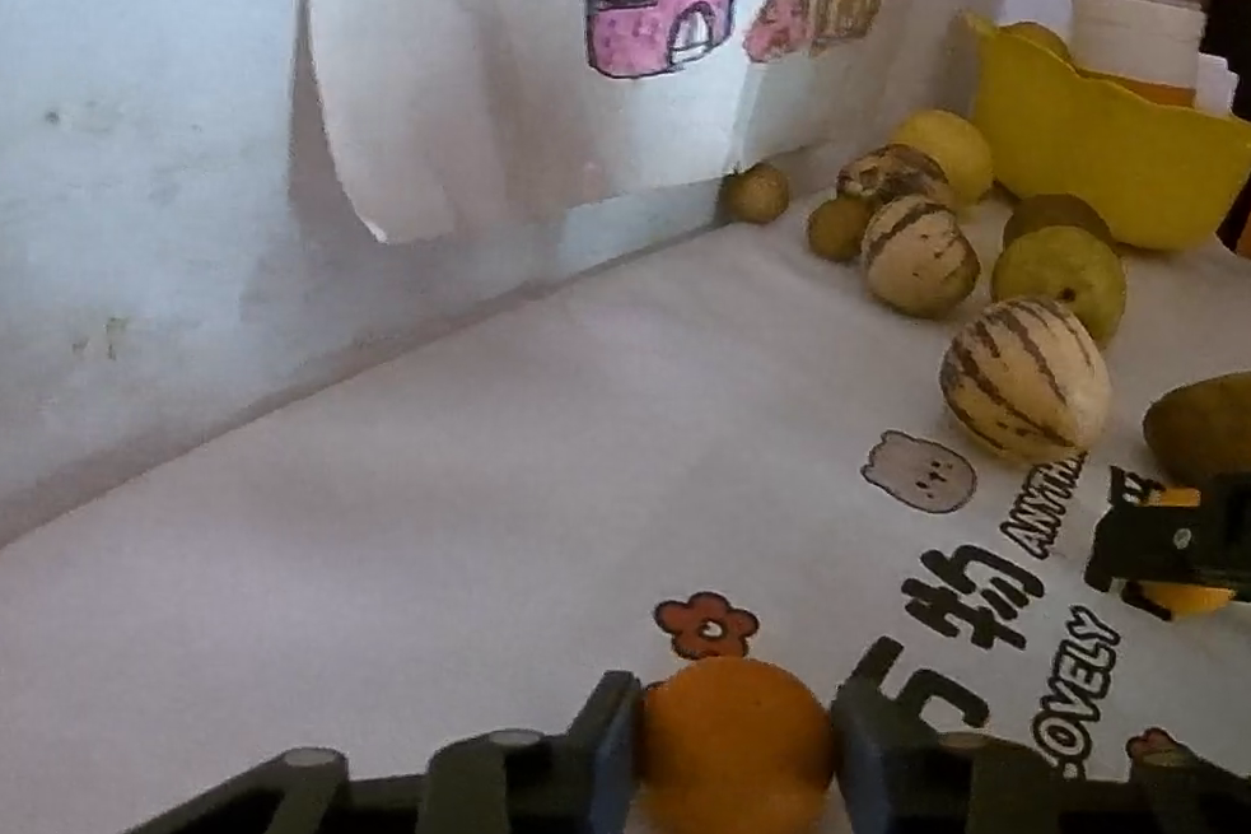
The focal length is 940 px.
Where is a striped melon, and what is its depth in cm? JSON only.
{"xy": [1022, 374], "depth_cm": 26.4}
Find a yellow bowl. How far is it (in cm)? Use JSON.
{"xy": [1163, 173], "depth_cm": 48.0}
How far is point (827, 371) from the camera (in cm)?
31.1
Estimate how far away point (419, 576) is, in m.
0.190
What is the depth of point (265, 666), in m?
0.158
